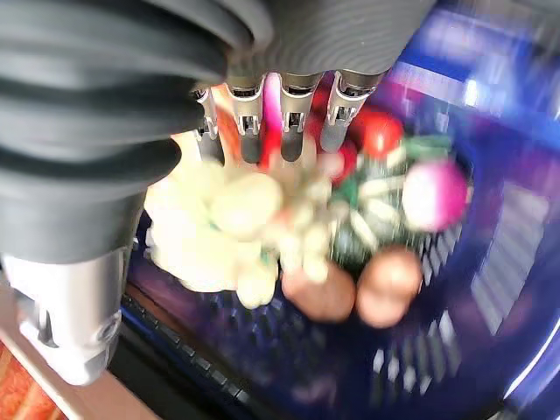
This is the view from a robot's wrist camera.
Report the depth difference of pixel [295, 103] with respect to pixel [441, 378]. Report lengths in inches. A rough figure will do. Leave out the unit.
-4
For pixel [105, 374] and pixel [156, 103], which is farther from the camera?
pixel [105, 374]
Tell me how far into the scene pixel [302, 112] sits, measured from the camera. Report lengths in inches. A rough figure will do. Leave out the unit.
5
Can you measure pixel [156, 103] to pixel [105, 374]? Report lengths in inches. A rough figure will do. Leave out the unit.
10
